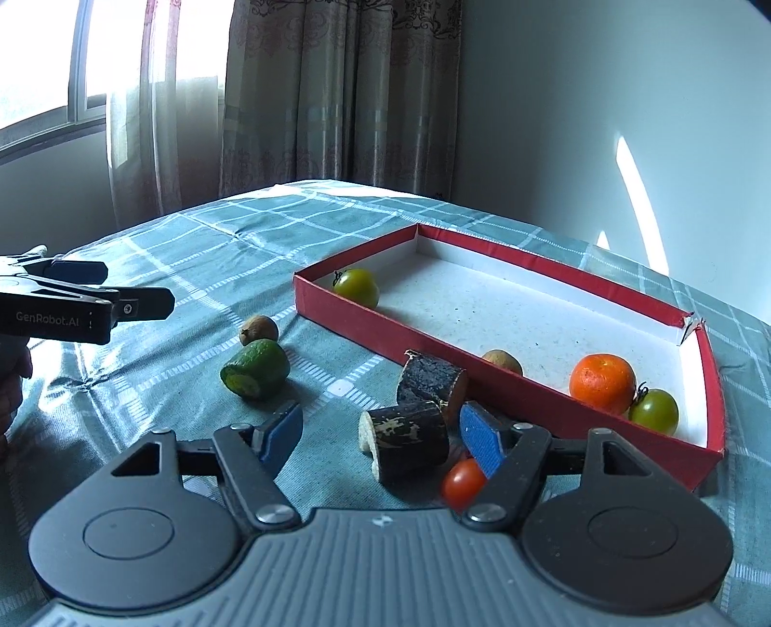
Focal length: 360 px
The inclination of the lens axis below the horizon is 31°.
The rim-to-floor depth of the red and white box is 3.2 centimetres.
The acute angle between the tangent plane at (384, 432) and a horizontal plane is 18°.
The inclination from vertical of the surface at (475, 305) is 89°.
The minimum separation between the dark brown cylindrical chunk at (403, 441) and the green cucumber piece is 5.8 centimetres.
